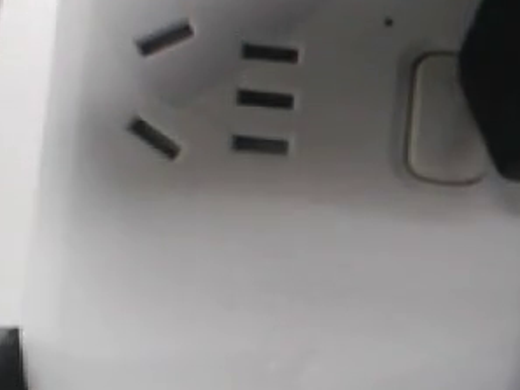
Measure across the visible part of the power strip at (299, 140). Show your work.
Actual size ≈ 5.8 cm
Opposite edges: (47, 125), (484, 152)
Size in pixels = sqrt((484 - 47)^2 + (152 - 125)^2) = 438 px
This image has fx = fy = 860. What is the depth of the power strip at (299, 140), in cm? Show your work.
Depth = focal length * actual size / size in pixels = 860 * 5.8 / 438 = 11.4 cm
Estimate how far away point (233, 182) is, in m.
0.11
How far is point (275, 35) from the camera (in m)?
0.12
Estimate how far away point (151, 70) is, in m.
0.11
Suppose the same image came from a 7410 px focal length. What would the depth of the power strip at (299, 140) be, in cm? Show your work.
Depth = focal length * actual size / size in pixels = 7410 * 5.8 / 438 = 98.1 cm
